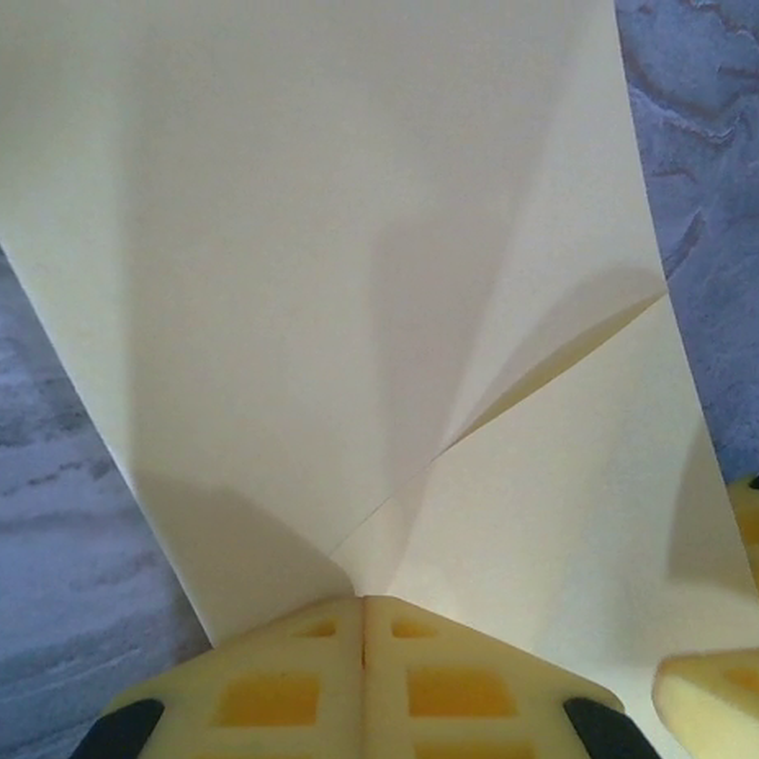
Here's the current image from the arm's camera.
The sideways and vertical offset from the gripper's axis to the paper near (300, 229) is 0.7 cm left and 5.7 cm up.
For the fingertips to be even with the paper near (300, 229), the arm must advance 0.6 cm.
